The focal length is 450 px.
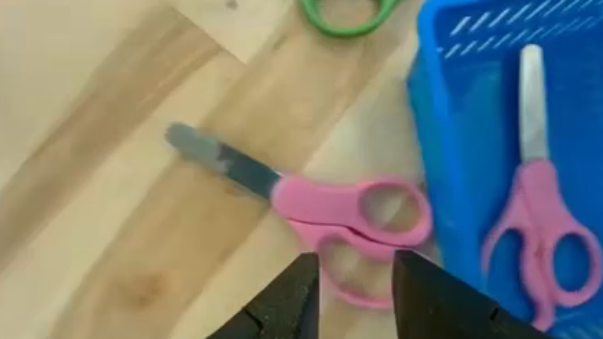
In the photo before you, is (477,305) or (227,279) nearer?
(477,305)

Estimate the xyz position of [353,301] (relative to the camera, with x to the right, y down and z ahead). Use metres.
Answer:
(0.023, 0.057, 0.191)

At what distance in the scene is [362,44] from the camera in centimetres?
18.9

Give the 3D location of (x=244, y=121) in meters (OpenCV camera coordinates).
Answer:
(-0.023, -0.019, 0.186)

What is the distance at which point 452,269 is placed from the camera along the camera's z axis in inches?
6.53

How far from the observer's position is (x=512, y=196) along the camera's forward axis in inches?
7.58

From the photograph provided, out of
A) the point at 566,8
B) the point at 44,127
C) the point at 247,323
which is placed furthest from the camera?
the point at 44,127

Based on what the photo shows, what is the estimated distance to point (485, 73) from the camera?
194 millimetres

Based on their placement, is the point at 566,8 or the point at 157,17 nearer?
the point at 566,8

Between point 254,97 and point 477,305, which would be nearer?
point 477,305

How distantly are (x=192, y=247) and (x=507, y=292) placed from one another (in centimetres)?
14.3

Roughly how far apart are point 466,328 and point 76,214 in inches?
6.44

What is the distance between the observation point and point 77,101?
17.9cm

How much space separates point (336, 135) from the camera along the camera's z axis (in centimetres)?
19.0

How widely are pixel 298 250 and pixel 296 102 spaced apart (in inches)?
2.46

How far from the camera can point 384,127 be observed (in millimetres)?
192

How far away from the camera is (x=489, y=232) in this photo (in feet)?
0.644

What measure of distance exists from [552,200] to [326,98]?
109 mm

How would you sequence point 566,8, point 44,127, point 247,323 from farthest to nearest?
1. point 44,127
2. point 566,8
3. point 247,323

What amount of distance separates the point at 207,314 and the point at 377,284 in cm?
7.5

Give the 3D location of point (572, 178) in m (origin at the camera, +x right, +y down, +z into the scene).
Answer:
(0.125, 0.004, 0.201)

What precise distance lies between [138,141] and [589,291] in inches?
8.19

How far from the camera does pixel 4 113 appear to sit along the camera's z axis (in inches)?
6.97
